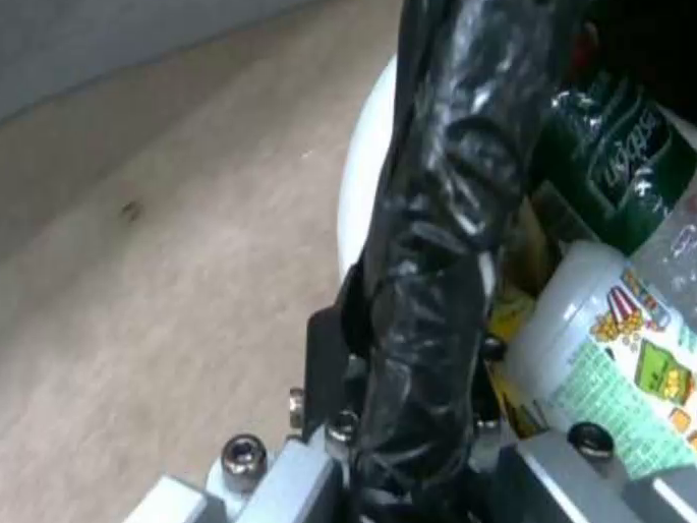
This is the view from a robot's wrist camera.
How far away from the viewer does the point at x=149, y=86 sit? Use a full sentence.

The distance from the camera to the point at x=149, y=86 is 506mm.

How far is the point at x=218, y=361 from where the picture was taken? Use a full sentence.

Measured from the camera, the point at x=218, y=361 is 394mm away.

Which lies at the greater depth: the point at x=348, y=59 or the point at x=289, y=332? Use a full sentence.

Comparing the point at x=348, y=59 with the point at x=289, y=332, the object at greater depth is the point at x=348, y=59.

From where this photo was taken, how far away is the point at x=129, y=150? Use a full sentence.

The camera depth at the point at x=129, y=150 is 480mm.

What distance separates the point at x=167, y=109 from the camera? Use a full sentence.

From where the picture was taken, the point at x=167, y=109 is about 495mm away.

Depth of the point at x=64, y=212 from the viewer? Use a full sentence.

Along the camera's viewing axis, the point at x=64, y=212 is 458mm out.

